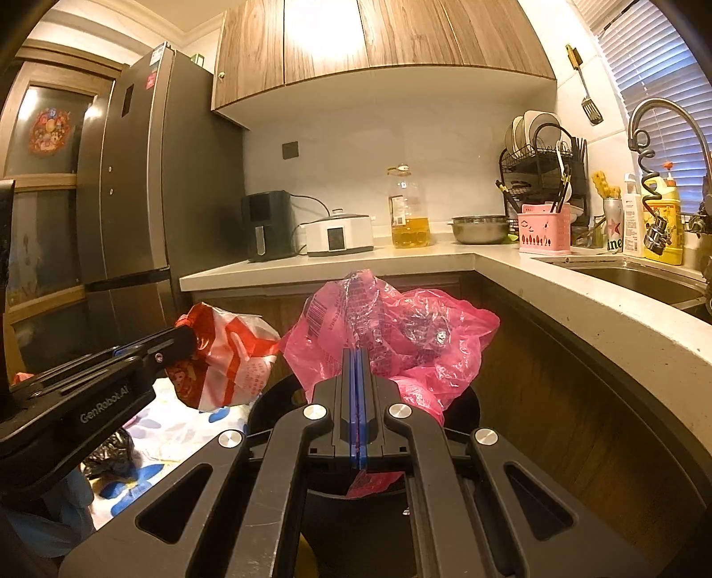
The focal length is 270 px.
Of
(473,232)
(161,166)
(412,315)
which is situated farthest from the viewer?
(473,232)

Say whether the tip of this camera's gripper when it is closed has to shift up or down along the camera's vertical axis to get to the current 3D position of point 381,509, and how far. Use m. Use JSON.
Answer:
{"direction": "down", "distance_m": 0.108}

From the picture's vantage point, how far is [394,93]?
3.339 ft

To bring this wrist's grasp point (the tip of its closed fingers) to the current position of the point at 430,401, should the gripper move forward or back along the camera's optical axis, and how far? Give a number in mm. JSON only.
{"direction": "back", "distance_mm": 24}

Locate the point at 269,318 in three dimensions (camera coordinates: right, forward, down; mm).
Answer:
(-271, 846, 88)

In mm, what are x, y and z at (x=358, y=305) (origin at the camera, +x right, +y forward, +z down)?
(2, 134, 7)

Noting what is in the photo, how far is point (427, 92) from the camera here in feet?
3.294

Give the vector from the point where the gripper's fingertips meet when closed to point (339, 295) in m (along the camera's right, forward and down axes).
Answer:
(-0.008, 0.010, -0.034)

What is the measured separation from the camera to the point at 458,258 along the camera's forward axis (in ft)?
2.282

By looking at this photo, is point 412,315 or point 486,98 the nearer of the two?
point 412,315

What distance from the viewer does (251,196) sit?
1.088 m

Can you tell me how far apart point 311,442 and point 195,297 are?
0.976 meters

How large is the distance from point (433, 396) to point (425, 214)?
103.6cm

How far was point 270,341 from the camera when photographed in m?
0.177

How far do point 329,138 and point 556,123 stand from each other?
1.047 m

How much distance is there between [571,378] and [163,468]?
0.526 metres

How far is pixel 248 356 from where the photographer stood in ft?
0.534

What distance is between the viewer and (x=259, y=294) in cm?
83.2

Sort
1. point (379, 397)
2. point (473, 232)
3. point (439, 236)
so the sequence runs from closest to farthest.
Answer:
point (379, 397), point (473, 232), point (439, 236)

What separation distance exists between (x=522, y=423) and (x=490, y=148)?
1226 millimetres

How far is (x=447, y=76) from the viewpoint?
836 mm

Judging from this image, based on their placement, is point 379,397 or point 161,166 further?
point 161,166

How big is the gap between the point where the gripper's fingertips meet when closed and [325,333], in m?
0.024

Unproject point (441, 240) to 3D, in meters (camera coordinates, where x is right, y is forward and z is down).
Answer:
(0.406, 1.224, -0.234)

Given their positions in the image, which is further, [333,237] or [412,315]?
[333,237]

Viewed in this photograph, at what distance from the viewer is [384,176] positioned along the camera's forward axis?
1.214m

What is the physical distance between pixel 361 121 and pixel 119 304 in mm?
1369
